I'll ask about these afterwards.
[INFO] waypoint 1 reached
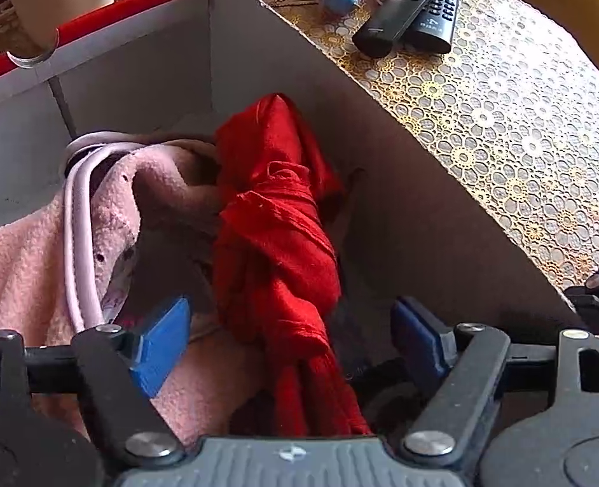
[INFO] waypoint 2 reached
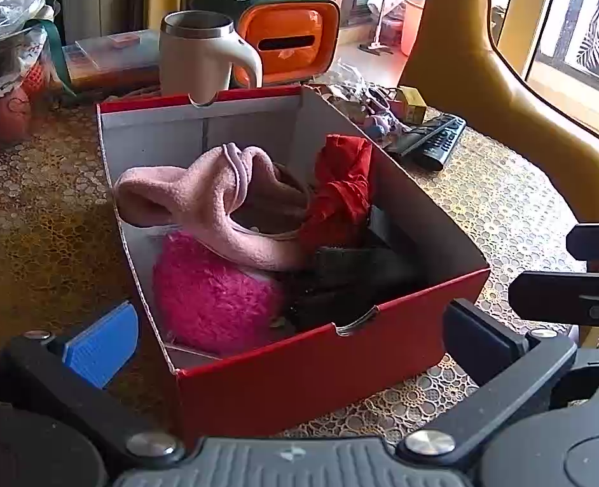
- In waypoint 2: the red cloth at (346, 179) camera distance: 35.1 cm
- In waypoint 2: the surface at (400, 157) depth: 55.4 cm
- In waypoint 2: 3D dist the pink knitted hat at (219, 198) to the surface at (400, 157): 32.7 cm
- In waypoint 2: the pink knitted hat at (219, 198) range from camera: 28.4 cm
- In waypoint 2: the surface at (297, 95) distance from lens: 46.4 cm
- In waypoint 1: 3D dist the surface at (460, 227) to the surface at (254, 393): 10.2 cm
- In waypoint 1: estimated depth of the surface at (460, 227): 18.2 cm
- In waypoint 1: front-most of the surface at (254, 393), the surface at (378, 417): the surface at (254, 393)
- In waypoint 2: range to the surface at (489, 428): 6.6 cm
